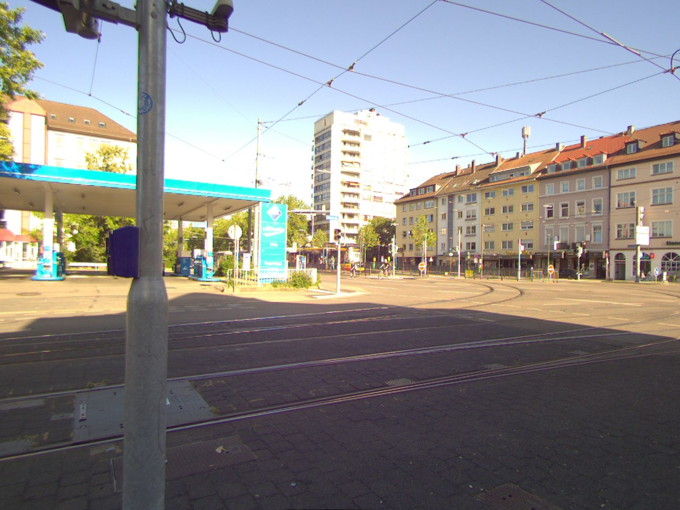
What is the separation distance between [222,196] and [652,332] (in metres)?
20.9

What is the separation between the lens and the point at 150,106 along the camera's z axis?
1.65m

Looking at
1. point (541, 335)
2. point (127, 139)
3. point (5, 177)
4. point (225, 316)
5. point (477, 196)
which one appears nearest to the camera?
point (127, 139)

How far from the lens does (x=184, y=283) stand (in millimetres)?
20265

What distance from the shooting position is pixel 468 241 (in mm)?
75184

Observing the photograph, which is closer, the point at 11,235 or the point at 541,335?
the point at 541,335

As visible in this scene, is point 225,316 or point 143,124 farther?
point 225,316

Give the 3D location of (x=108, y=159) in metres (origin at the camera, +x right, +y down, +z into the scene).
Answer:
(-31.55, -12.46, 56.33)

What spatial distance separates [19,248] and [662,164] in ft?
243

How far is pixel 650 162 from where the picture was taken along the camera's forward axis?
5207 centimetres

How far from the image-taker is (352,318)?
9.69 metres

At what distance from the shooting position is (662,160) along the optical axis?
167 ft

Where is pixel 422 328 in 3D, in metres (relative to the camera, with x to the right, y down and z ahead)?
(1.58, 1.37, 8.15)

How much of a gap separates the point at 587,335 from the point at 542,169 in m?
63.4

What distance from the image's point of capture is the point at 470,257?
75815 millimetres

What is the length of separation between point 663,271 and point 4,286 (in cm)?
6084

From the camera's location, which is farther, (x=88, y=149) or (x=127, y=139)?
(x=88, y=149)

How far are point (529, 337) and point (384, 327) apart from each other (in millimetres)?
2669

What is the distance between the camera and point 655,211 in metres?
51.3

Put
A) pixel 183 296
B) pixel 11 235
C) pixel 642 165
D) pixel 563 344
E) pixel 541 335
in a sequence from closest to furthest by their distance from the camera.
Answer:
1. pixel 563 344
2. pixel 541 335
3. pixel 183 296
4. pixel 11 235
5. pixel 642 165

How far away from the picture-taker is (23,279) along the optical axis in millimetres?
19139

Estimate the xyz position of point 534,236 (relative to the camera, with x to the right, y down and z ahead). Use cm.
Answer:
(2954, -274, 6452)

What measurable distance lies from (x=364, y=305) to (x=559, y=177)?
194 ft
